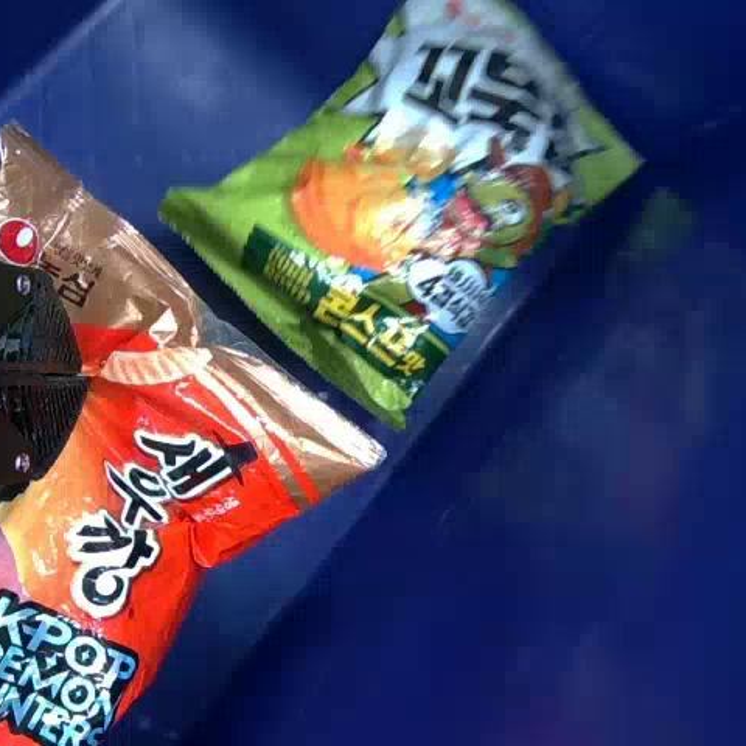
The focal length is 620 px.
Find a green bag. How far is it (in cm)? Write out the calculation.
Pixel: (376, 229)
Opposite edges: (268, 326), (549, 53)
Size in the image = √((549 − 268)² + (326 − 53)²) = 392 px
Actual size ≈ 21.4 cm
Distance from the camera = focal length × actual size ÷ size in the image = 620 × 21.4 ÷ 392 = 33.8 cm
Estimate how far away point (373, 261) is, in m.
0.321
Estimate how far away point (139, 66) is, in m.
0.358
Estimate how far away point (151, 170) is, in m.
0.356
